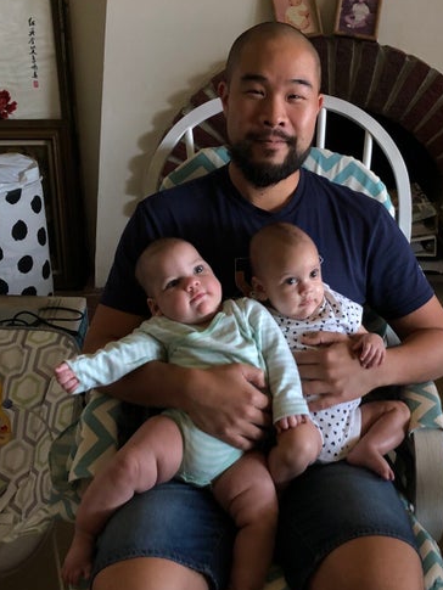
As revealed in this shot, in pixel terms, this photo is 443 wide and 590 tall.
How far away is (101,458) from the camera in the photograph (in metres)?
1.30

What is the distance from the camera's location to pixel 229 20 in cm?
252

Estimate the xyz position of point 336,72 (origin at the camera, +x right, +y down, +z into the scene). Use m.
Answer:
(0.39, -0.75, 2.53)

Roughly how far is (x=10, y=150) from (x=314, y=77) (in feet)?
5.69

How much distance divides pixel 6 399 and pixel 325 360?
2.82ft

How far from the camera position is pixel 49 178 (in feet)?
9.42

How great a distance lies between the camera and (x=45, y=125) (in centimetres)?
280

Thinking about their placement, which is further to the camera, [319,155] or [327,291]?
[319,155]

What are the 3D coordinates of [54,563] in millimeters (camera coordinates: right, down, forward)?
(-402, 649, 1824)

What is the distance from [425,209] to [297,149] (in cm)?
133

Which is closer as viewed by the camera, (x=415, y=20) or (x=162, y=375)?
(x=162, y=375)

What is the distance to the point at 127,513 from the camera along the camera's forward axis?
1206mm

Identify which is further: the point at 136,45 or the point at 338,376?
the point at 136,45

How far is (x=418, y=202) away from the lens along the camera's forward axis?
262 cm

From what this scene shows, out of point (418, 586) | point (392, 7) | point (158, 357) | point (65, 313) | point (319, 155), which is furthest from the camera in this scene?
point (392, 7)

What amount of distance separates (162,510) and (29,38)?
2.06m

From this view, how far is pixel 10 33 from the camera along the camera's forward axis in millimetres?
2733

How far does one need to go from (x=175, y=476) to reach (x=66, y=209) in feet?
5.95

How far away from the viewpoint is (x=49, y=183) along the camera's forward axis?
2.88 meters

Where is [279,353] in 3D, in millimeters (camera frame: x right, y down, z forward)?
(98, 99, 1263)

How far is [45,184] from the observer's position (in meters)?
2.88

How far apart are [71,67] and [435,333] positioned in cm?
190

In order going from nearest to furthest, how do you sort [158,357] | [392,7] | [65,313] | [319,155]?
[158,357] → [319,155] → [65,313] → [392,7]
